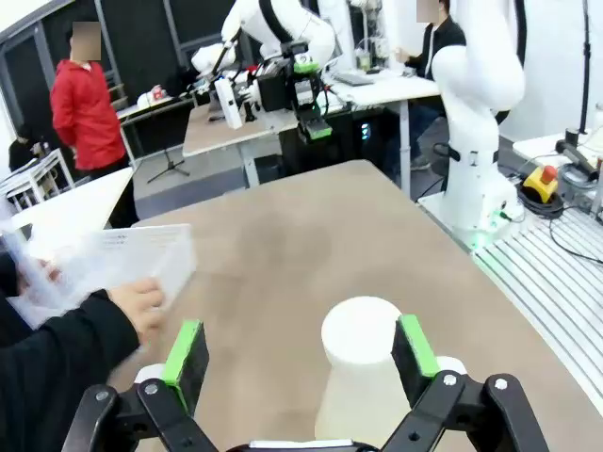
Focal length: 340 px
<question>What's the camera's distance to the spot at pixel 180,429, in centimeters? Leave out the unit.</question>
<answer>7.5</answer>
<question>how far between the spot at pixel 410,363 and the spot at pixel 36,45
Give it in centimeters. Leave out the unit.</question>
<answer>498.1</answer>
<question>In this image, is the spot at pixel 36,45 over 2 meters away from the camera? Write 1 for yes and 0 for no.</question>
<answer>1</answer>
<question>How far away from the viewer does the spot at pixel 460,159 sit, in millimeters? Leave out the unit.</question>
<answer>649</answer>
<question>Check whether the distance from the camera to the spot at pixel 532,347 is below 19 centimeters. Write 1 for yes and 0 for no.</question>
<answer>0</answer>
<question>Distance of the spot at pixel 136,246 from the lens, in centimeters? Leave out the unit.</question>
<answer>59.0</answer>
